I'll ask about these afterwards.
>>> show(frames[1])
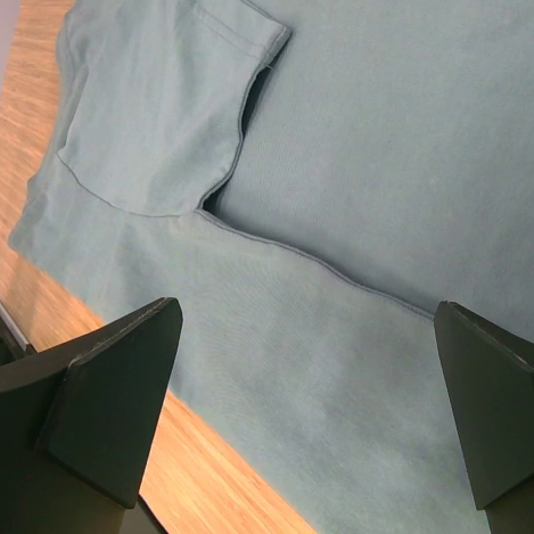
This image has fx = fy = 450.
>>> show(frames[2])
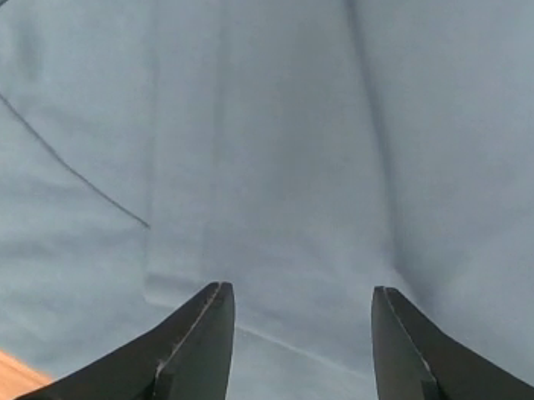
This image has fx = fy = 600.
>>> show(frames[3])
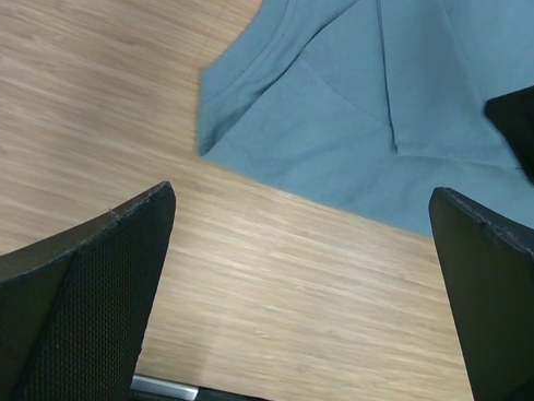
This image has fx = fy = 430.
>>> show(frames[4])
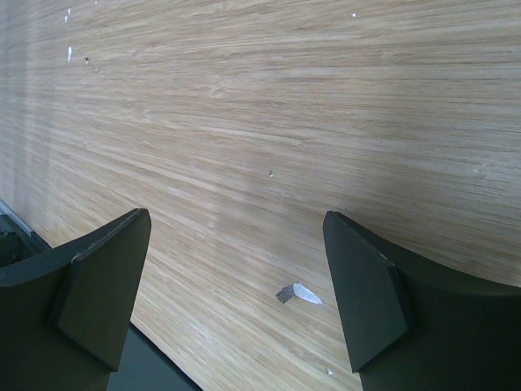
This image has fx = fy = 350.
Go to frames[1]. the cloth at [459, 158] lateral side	Right.
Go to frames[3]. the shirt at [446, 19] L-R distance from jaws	5.0 inches right.
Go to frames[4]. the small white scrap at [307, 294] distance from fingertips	2.1 inches.
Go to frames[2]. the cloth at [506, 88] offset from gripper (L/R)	2.9 inches right.
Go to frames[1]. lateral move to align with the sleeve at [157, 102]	4.3 inches left.
